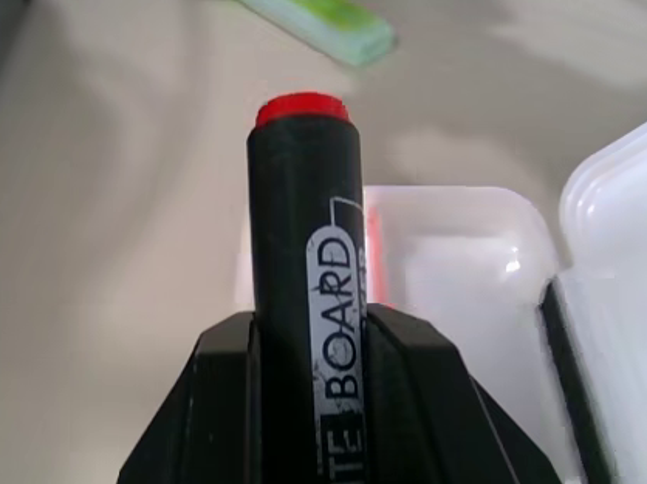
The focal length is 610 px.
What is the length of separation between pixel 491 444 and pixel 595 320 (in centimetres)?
11.5

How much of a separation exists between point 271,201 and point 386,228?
11.5cm

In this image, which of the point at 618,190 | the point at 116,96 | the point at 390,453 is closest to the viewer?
the point at 390,453

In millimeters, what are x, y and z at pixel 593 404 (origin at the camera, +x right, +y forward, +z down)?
(68, 160, 42)

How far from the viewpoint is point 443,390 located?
0.233ft

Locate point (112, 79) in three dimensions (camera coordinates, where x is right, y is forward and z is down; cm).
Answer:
(-9.4, 26.8, -7.3)

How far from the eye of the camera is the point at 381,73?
0.893 ft

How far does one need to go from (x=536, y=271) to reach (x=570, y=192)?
2.7 centimetres

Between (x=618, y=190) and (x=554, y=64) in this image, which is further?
(x=554, y=64)

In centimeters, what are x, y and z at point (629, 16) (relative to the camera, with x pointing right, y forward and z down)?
(14.3, 30.8, -10.6)

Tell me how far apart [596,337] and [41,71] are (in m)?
0.25

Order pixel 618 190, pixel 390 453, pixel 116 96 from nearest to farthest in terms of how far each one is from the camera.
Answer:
1. pixel 390 453
2. pixel 618 190
3. pixel 116 96

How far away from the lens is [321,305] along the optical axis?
0.09 m

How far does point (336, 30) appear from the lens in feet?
0.88

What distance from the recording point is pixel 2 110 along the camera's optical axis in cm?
25.5

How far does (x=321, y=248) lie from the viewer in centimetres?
8.8

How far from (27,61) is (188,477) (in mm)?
271

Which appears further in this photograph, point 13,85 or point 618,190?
point 13,85

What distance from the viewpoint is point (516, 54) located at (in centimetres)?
28.7

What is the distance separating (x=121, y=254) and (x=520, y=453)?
0.17 meters

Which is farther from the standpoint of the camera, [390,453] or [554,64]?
[554,64]

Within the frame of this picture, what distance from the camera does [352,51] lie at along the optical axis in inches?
10.52

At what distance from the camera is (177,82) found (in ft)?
0.88
